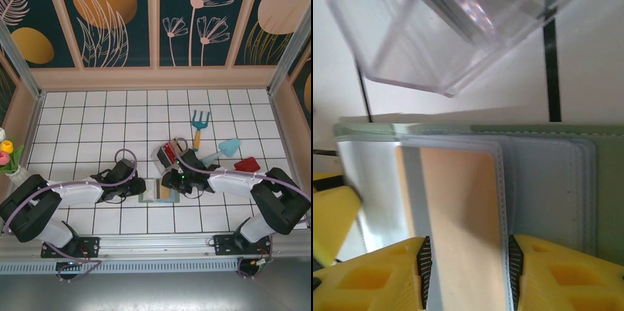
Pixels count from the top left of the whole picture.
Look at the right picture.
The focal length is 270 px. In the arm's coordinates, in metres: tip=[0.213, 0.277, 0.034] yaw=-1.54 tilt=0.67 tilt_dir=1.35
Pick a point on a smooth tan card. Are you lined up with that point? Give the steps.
Smooth tan card: at (463, 216)
Going straight down, the gripper lands at: (485, 236)
Offset right in the image ~ -0.011 m
Offset up in the image ~ 0.005 m
Image right, in the arm's axes = (cos(yaw), sin(yaw)) = (cos(-1.54), sin(-1.54)) = (0.031, -1.000)
Image up, in the arm's axes = (-sin(yaw), cos(yaw)) = (1.000, 0.031)
Move = offset right * image right + offset up * image up = -0.011 * (0.031, -1.000) + 0.005 * (1.000, 0.031) = (0.005, 0.011) m
New position = tip + move = (0.213, 0.277) + (0.005, 0.011) = (0.218, 0.288) m
Length of the move = sqrt(0.005**2 + 0.011**2) = 0.012 m
Lined up (within 0.02 m)? 0.012 < 0.02, so yes
